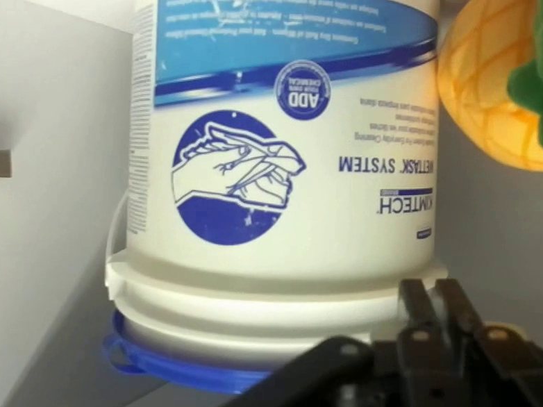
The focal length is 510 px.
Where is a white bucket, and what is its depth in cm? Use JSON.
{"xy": [284, 146], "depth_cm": 20.9}
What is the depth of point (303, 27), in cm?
20.4
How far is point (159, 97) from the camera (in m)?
0.221
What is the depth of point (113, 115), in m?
0.362
